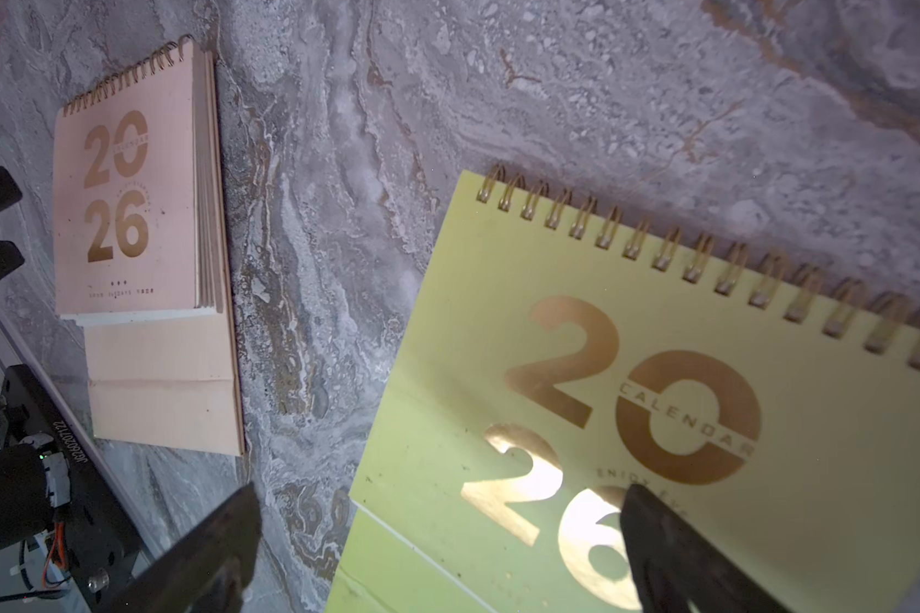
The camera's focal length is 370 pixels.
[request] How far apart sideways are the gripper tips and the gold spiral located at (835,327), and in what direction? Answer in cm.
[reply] Right by 10.3 cm
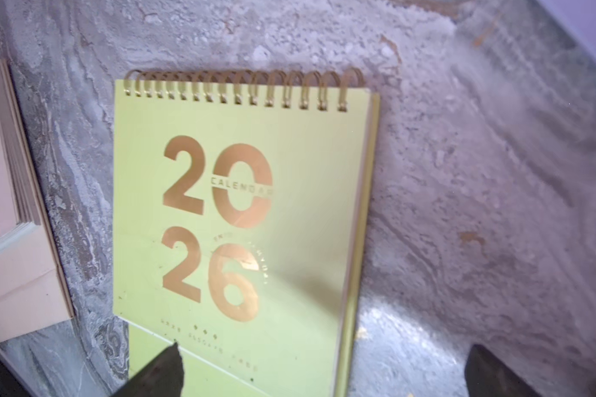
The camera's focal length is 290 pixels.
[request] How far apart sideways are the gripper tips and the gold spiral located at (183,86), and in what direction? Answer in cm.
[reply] Left by 6.9 cm
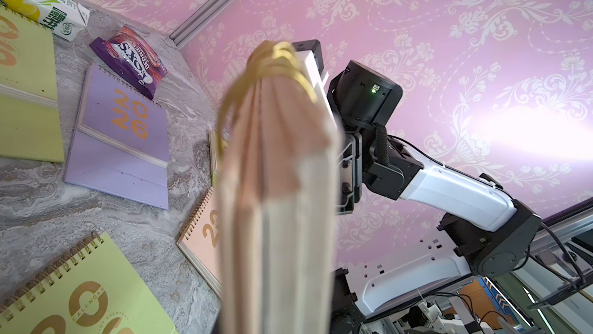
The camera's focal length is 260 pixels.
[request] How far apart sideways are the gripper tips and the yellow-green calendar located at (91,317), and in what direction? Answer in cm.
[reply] Left by 16.3 cm
